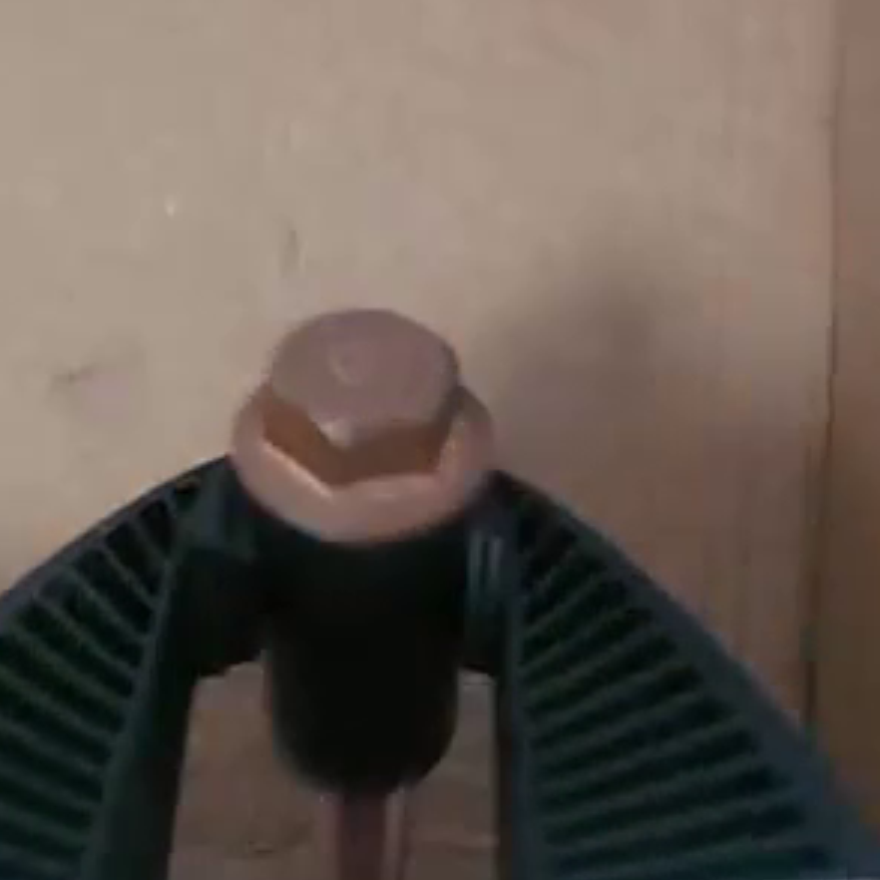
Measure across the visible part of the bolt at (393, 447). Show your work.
Actual span ≈ 2.0 cm
Endpoints: (270, 373), (475, 496)
Apparent span = √((475 - 270)² + (496 - 373)²) = 239 px
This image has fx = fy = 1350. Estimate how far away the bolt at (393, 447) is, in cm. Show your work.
Depth = focal length × actual span / apparent span = 1350 × 2.0 / 239 = 11.3 cm
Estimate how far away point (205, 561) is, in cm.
11.5
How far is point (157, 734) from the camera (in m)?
0.10
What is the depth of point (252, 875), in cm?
15.3
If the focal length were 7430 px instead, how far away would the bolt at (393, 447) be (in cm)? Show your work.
Depth = focal length × actual span / apparent span = 7430 × 2.0 / 239 = 62.2 cm
